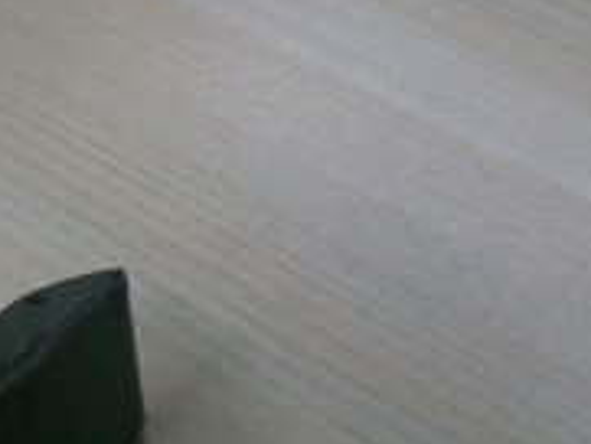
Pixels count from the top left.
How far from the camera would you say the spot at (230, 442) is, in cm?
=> 9.9 cm
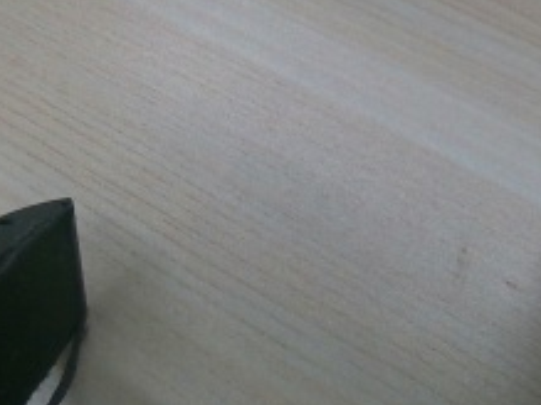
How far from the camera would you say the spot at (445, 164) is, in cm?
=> 10.8 cm
